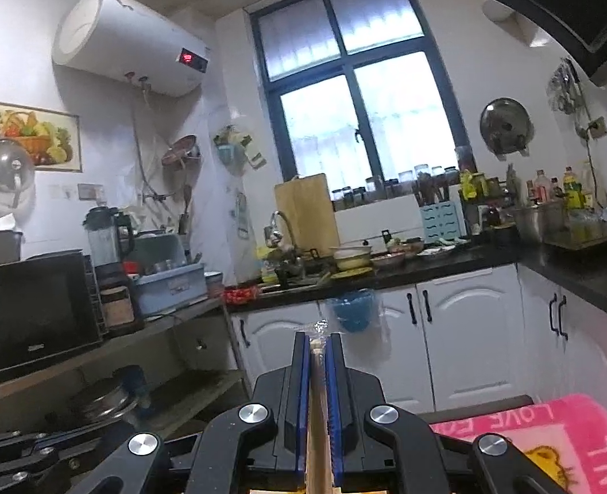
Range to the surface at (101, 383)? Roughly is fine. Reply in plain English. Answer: From the lens, the surface at (101, 383) is about 1.0 m away.
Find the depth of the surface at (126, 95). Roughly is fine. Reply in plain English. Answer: The image puts the surface at (126, 95) at a depth of 1.6 m.
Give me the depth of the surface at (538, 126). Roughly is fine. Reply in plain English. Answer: The estimated depth of the surface at (538, 126) from the camera is 1.5 m.
